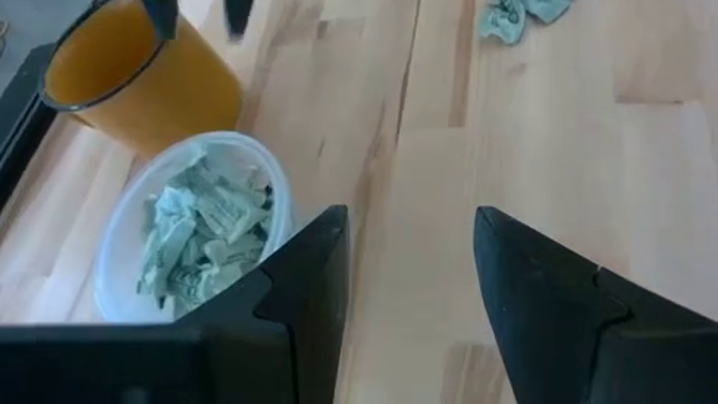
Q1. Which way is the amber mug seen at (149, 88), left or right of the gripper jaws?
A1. left

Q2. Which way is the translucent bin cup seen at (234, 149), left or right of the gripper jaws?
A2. left

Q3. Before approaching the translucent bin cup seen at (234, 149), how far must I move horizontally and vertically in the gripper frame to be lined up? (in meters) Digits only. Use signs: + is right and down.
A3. (-0.080, 0.030)

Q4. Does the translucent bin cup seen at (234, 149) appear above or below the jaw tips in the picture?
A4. above

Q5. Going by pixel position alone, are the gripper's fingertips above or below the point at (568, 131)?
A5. below

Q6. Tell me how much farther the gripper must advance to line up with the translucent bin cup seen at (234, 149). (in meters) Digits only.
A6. 0.131

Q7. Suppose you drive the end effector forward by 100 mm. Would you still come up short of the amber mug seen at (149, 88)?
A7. yes

